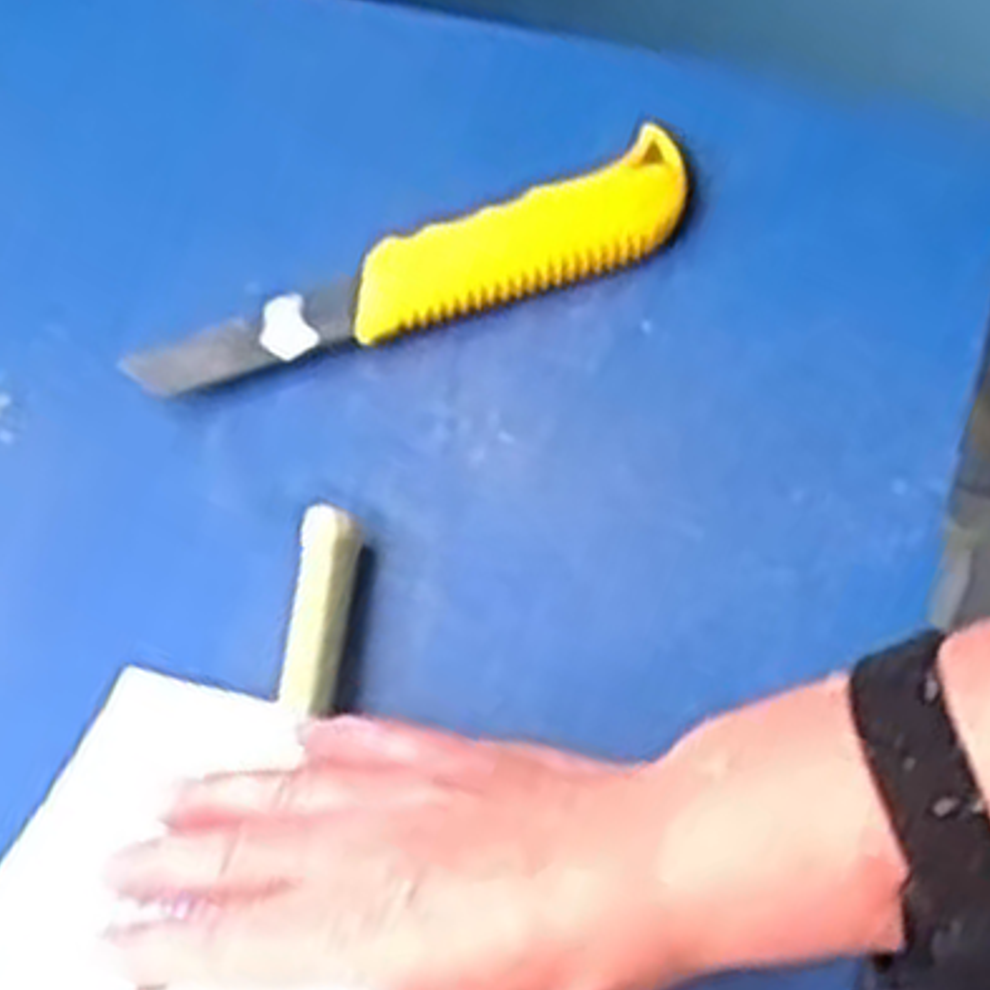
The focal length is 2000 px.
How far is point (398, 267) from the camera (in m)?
0.636
